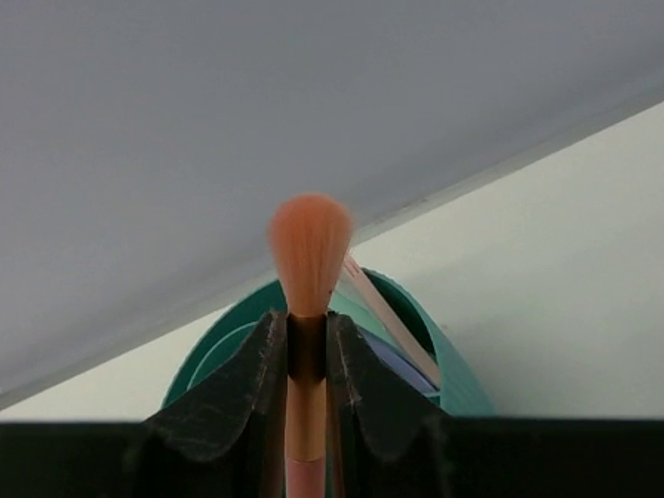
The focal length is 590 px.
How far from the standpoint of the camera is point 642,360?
0.899ft

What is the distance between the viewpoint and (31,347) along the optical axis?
545 mm

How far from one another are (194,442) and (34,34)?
0.330 meters

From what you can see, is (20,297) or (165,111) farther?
(20,297)

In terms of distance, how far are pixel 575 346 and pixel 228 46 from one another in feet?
0.828

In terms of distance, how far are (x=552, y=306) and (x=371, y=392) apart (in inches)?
9.73

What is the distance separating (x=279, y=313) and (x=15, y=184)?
33.6 centimetres

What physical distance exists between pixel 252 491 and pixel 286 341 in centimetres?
5.1

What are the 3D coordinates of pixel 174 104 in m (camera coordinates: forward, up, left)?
(0.367, 0.092, 0.101)

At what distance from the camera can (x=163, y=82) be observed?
0.355 m

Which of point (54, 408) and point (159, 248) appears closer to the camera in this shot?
point (159, 248)

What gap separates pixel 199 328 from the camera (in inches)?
18.10

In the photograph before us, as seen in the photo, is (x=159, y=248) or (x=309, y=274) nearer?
(x=309, y=274)

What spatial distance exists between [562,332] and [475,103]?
0.164 meters

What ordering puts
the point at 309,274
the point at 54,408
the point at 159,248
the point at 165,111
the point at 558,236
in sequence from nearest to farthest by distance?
the point at 309,274 < the point at 558,236 < the point at 165,111 < the point at 159,248 < the point at 54,408

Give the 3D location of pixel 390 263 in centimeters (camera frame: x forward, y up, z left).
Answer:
(39.4, -0.9, -3.9)

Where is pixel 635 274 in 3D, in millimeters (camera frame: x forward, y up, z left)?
(300, -13, -153)

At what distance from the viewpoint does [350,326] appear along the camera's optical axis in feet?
0.434

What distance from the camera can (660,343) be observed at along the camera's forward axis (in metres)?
0.275

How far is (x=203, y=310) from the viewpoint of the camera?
486mm

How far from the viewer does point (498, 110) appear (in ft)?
1.290

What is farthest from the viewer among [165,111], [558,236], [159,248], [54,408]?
[54,408]

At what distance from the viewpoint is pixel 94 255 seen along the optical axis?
462 mm
